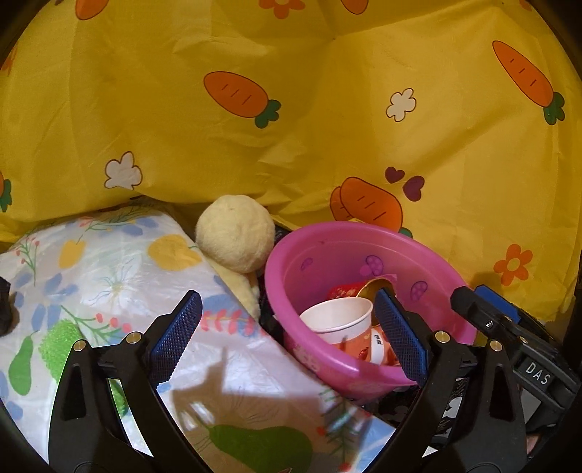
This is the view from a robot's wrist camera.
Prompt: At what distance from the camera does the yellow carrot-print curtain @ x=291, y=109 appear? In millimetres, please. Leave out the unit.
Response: 418

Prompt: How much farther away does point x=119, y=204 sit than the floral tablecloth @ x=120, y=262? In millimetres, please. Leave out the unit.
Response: 90

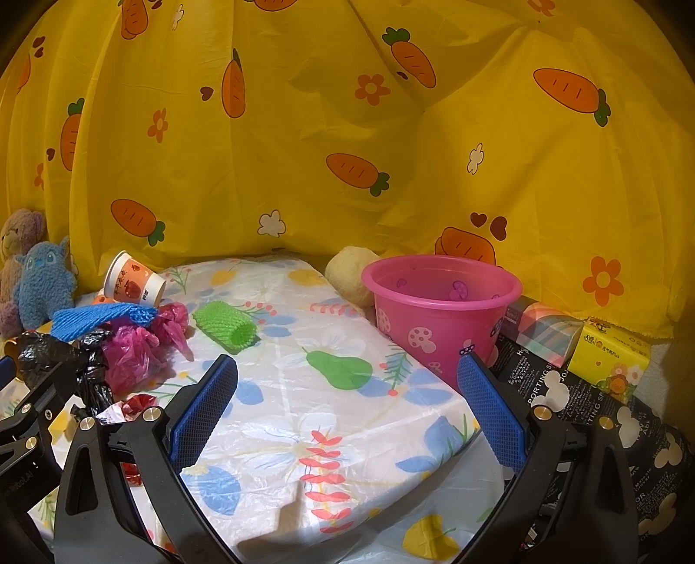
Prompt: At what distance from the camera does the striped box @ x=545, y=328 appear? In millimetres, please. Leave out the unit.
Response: 353

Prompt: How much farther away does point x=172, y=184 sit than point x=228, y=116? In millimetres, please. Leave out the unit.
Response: 66

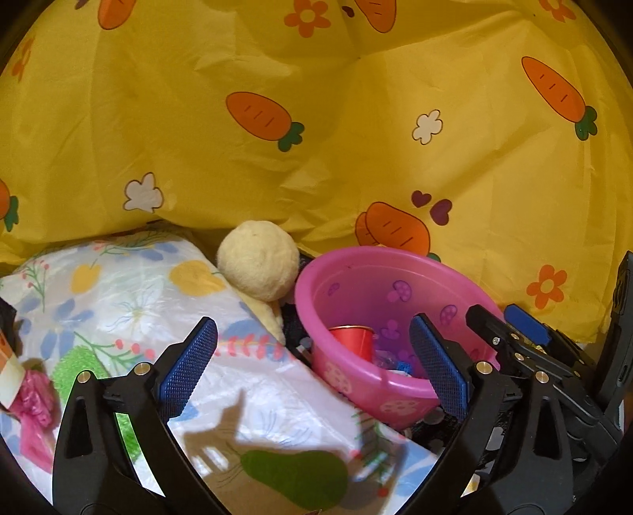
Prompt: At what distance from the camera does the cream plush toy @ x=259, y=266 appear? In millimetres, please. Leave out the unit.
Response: 357

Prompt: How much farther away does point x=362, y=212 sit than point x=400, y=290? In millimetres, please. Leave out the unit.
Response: 109

